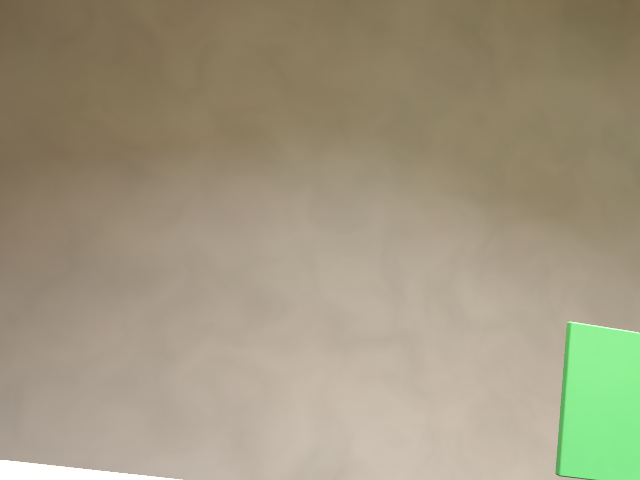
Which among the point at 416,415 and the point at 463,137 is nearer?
the point at 416,415

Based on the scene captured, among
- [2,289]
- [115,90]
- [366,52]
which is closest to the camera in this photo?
[2,289]

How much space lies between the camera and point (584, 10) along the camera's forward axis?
3689 millimetres

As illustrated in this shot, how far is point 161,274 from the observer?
307.7 cm

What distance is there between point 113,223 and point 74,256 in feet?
0.83

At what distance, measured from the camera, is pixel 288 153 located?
327.0 centimetres

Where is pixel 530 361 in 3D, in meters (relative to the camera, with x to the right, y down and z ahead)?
(1.185, 0.684, 3.322)

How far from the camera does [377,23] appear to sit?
3.46 meters

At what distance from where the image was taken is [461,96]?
3.48 m

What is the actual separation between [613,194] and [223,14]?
99.29 inches

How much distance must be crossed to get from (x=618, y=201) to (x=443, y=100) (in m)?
1.22

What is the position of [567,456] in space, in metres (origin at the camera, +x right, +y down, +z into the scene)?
(0.273, 0.239, 0.651)

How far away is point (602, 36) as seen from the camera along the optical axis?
3.68 meters

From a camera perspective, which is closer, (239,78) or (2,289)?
(2,289)

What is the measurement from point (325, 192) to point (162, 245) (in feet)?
3.03

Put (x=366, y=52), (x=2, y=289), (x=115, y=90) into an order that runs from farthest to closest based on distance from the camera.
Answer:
(x=366, y=52), (x=115, y=90), (x=2, y=289)

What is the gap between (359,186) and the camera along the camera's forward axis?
3307 mm

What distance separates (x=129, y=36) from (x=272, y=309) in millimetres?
1679

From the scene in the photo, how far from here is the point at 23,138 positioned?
3.06 meters

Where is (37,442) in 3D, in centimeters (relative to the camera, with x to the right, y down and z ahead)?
(-137.8, 98.7, 287.8)

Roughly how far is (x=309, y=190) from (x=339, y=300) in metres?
0.63

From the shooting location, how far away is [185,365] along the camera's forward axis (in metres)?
3.03
